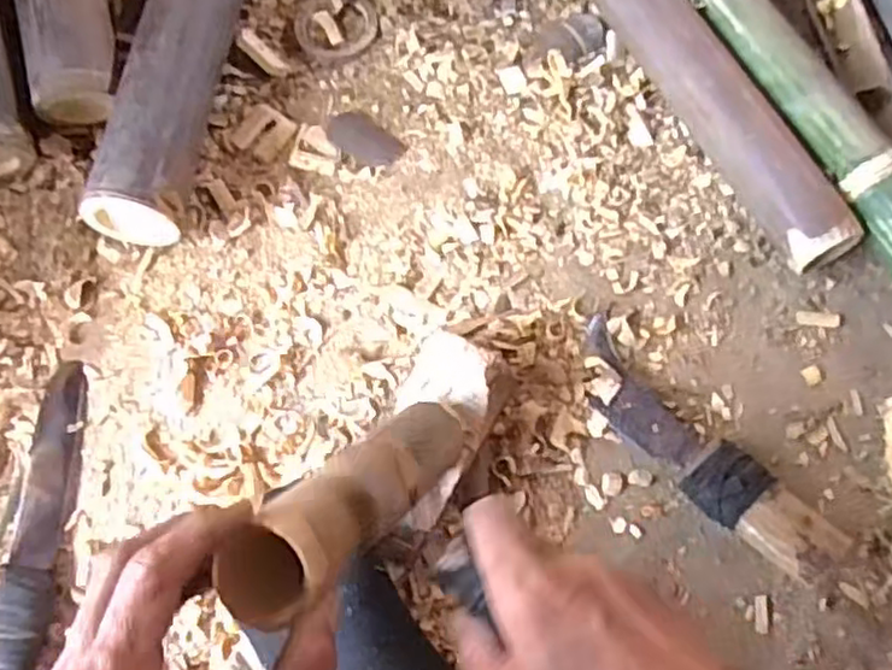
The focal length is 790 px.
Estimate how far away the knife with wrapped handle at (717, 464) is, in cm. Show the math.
Edges: (586, 333), (840, 562)
Physical size ≈ 24.9 cm
Size in the image = √((840 - 586)² + (562 - 333)²) = 342 px
Distance = focal length · physical size / size in the image = 790 · 24.9 / 342 = 57.5 cm
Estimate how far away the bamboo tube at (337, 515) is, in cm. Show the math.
Edges: (230, 613), (443, 405)
Physical size ≈ 16.5 cm
Size in the image = √((443 - 230)² + (613 - 405)²) = 298 px
Distance = focal length · physical size / size in the image = 790 · 16.5 / 298 = 43.7 cm
